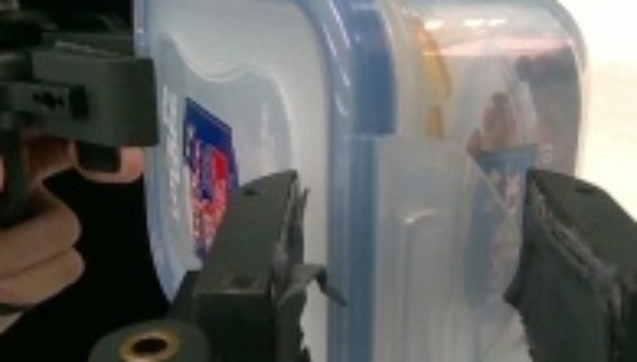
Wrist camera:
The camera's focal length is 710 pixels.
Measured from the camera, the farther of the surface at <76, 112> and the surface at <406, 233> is the surface at <76, 112>.
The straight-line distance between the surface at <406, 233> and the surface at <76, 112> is 0.118 metres.
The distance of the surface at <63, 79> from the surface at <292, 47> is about 0.099 metres.
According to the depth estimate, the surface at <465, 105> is 0.102 metres from the camera.
